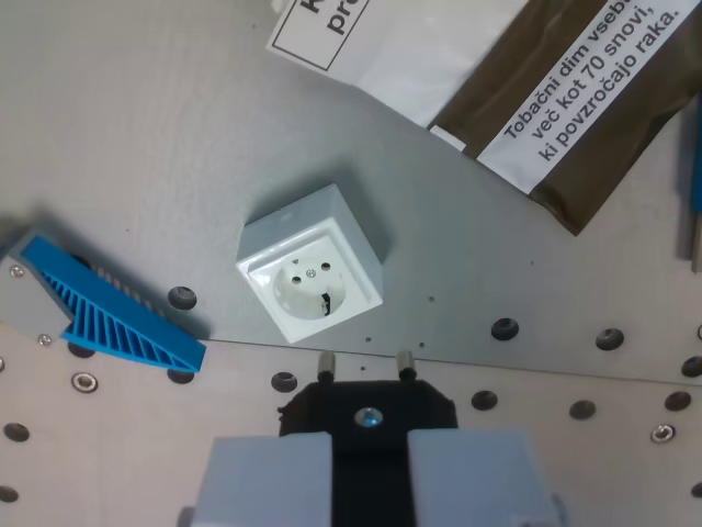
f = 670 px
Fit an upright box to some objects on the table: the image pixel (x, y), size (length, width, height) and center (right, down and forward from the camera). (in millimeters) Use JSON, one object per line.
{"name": "white power socket", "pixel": [309, 262], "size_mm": [62, 61, 52], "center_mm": [-21, -3, 381]}

